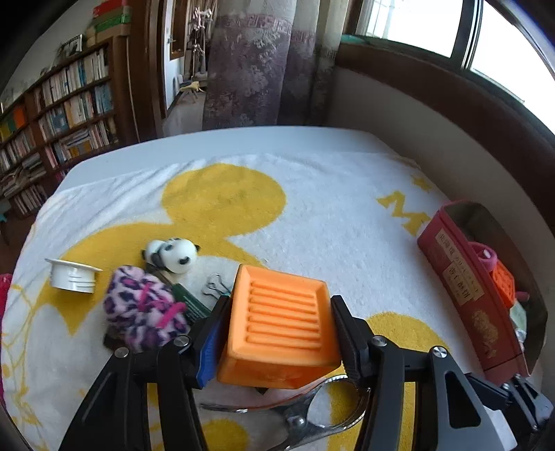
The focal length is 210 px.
[INFO] measured depth of the spot at column 401, row 312 (millimeters): 173
[INFO] the spot at column 155, row 309 camera depth (millimeters): 109
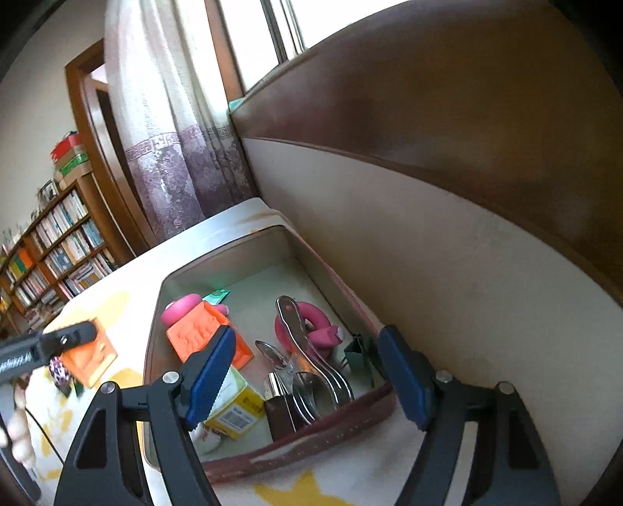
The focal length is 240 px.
[INFO] measured depth of the spot at column 272, row 135 (millimeters): 404
[INFO] the spot at column 261, row 202 camera depth (millimeters): 572
